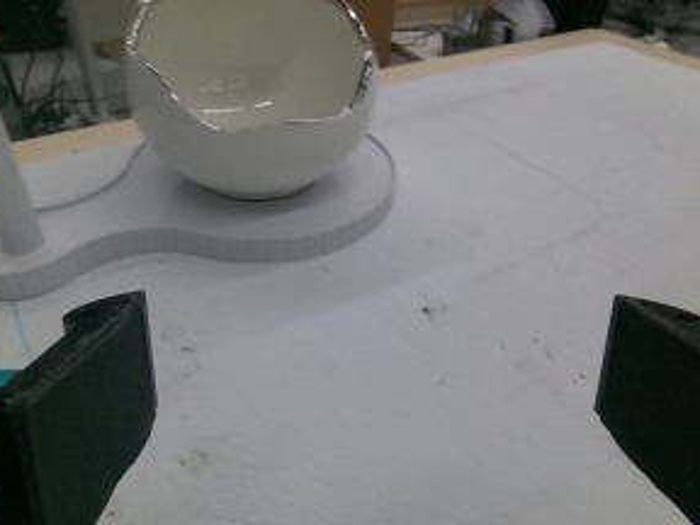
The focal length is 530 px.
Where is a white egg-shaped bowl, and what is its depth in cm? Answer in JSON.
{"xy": [249, 69], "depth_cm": 33.0}
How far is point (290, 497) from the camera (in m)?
0.186
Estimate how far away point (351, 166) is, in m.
0.335
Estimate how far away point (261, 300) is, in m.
0.261
